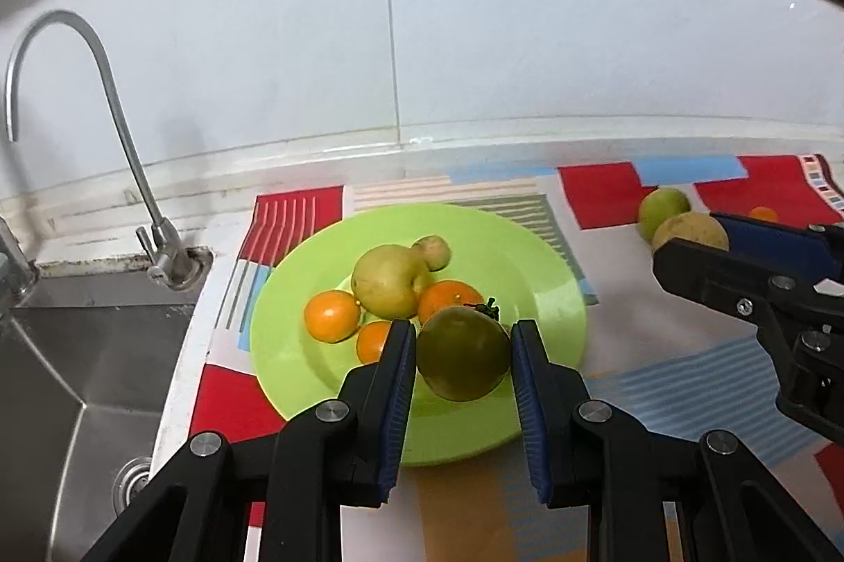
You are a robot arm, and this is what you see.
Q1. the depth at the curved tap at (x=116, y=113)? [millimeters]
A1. ~235 mm

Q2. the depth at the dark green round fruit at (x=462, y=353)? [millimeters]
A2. ~113 mm

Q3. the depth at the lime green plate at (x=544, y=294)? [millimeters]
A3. ~284 mm

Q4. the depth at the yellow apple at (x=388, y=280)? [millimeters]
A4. ~255 mm

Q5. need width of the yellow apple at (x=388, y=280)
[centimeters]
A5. ~4.4 cm

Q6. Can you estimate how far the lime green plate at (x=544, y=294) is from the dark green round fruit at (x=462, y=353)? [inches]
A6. ~7.1 in

